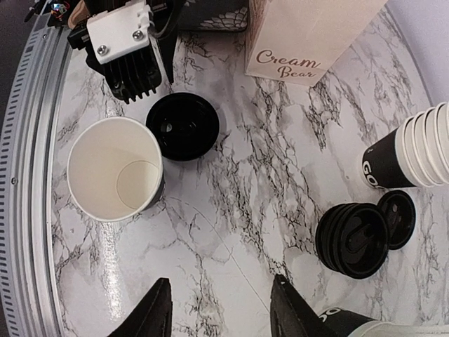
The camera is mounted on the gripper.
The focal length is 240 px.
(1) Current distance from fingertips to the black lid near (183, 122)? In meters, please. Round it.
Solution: 0.24 m.
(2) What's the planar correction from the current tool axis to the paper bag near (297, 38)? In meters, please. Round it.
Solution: Right 0.09 m / up 0.11 m.
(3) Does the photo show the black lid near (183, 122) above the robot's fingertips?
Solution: Yes.
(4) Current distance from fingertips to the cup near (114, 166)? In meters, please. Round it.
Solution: 0.23 m.
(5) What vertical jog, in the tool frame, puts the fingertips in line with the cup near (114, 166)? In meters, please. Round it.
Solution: Down 0.03 m.
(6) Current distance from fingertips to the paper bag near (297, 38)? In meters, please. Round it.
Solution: 0.27 m.
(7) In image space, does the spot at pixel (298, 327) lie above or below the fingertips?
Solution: Below.
